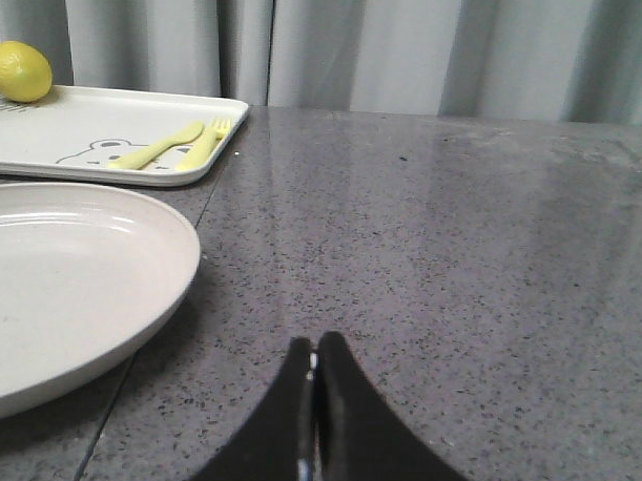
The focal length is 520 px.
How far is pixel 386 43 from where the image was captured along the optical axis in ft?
2.214

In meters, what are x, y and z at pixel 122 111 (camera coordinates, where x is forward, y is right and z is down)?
(0.589, -0.227, -0.147)

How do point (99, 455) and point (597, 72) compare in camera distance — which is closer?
point (99, 455)

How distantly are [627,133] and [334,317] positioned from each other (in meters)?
0.574

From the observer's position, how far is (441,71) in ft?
2.193

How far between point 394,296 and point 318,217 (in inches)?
4.25

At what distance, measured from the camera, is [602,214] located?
417 mm

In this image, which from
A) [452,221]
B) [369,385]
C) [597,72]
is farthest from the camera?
[597,72]

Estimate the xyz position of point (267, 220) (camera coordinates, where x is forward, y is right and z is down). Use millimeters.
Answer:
(368, -38, -15)

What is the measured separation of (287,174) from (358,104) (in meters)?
0.309

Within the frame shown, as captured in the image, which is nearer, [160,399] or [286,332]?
[160,399]

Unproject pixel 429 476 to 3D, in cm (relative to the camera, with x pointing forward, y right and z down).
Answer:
(6.4, 1.3, 2.9)

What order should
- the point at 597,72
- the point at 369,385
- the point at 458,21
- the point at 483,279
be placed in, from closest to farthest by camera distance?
the point at 369,385 → the point at 483,279 → the point at 458,21 → the point at 597,72

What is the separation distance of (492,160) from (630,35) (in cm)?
33.0

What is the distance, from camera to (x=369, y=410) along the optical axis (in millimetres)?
82

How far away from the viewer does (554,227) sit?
390mm

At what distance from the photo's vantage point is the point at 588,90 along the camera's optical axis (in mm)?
706

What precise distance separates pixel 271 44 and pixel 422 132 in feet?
0.738

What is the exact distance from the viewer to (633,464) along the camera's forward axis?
0.199 meters

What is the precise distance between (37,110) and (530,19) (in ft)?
1.977

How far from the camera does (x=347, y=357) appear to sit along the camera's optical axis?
0.100 meters

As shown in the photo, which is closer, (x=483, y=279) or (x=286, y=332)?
(x=286, y=332)

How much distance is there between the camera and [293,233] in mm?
352
